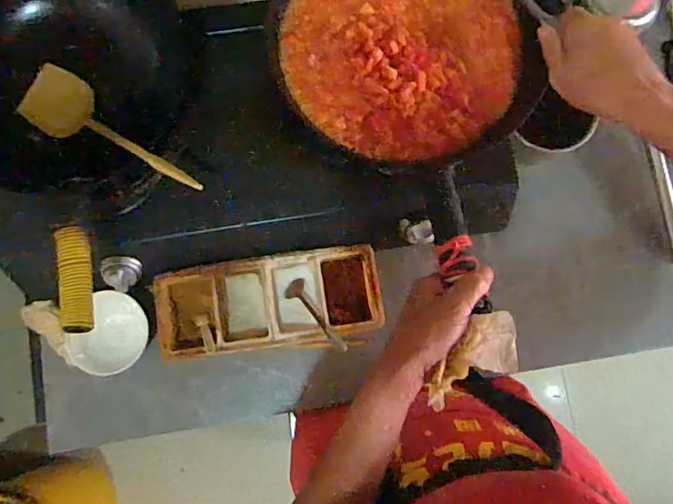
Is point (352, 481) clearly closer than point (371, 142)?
Yes

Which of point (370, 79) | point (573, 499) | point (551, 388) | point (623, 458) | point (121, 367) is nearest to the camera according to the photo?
point (573, 499)

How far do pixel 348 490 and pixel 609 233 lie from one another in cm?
65.9

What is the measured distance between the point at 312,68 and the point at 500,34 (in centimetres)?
23.7

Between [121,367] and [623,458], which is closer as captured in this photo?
[121,367]

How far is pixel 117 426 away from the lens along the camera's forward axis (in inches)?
28.84

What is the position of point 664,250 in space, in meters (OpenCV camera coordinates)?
(0.518, -0.002, 0.802)

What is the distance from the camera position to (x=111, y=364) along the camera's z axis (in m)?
0.70

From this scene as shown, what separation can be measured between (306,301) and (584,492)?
1.339ft

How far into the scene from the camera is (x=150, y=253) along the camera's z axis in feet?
2.29

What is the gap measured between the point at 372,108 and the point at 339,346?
0.30 m

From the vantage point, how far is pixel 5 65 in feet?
1.98

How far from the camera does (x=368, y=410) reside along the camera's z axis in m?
0.44

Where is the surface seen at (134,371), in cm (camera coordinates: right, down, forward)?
(-29.7, 17.6, 74.6)

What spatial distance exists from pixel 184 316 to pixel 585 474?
20.82 inches

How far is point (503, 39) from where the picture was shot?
0.62 metres

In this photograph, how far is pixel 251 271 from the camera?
0.71 metres

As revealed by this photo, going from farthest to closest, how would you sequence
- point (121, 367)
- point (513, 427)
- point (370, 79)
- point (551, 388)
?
1. point (551, 388)
2. point (121, 367)
3. point (370, 79)
4. point (513, 427)

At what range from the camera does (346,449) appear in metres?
0.43

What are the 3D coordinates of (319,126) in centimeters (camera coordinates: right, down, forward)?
(-2.1, -14.9, 60.1)

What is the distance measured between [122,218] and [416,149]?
1.302 feet

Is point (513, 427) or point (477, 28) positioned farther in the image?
point (477, 28)

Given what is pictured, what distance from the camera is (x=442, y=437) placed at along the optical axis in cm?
49.5
